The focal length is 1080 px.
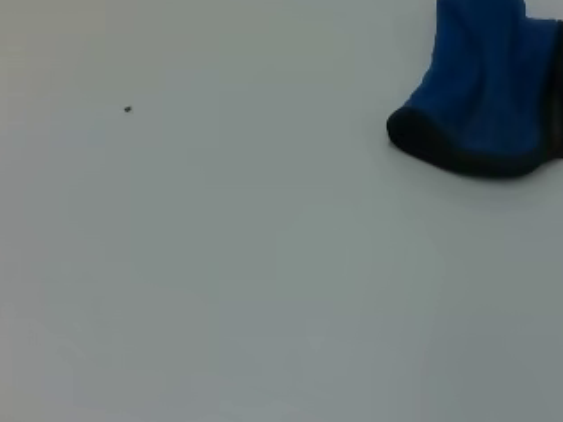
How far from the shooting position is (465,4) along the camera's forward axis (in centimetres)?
60.7

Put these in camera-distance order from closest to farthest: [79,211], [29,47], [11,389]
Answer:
[11,389]
[79,211]
[29,47]

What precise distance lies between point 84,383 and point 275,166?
0.153m

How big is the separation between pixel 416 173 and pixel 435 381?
12.1cm

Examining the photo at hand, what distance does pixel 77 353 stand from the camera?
1.711 feet

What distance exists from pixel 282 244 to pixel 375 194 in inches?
2.25

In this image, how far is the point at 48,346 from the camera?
52.5 cm

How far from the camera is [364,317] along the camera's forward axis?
52.7cm

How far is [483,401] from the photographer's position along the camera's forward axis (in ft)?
1.642

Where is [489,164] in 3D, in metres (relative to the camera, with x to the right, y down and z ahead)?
(0.108, -0.024, 0.562)

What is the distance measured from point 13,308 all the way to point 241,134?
15.2 cm

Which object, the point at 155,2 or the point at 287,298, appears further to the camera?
the point at 155,2

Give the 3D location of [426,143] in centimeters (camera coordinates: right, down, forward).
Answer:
(7.7, -3.6, 57.0)

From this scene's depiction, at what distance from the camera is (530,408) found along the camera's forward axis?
497mm

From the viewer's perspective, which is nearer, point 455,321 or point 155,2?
point 455,321

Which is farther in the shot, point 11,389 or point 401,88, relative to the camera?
point 401,88

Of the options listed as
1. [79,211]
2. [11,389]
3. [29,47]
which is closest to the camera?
[11,389]

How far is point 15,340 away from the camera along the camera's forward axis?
0.526 m

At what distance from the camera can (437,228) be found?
0.553 metres

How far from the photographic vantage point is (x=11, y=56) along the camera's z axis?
2.053 feet

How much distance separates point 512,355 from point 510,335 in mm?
11

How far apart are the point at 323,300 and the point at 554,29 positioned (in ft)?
0.687

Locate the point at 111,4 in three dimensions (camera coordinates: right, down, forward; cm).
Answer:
(-10.0, -12.1, 64.6)
